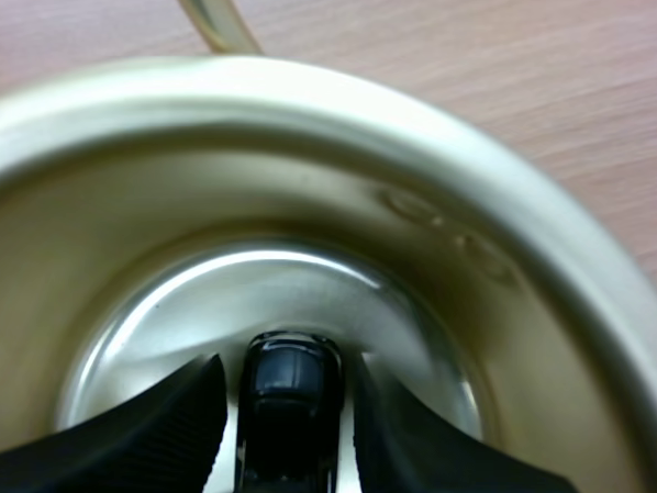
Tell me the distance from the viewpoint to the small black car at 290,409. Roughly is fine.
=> 4 inches
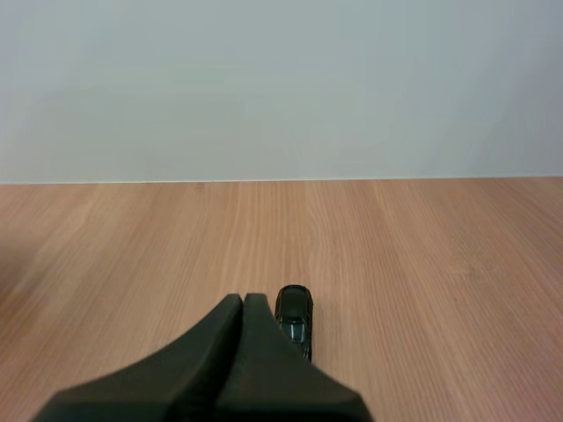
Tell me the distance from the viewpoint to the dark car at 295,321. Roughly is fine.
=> 9 inches
